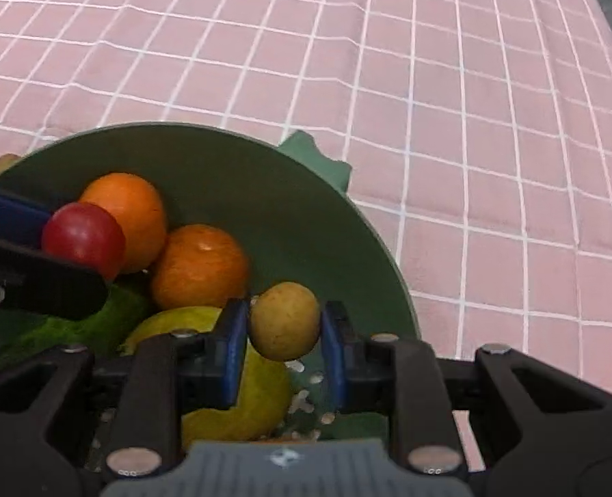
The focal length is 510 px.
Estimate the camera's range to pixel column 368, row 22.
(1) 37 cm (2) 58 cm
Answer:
(1)
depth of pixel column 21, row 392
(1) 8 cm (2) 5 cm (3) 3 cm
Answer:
(1)
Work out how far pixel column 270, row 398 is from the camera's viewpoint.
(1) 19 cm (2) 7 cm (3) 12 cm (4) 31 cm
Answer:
(1)
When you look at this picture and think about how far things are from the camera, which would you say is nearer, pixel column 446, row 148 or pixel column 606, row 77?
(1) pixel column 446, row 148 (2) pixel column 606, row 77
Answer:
(1)
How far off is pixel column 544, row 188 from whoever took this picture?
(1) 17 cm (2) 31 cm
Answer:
(2)
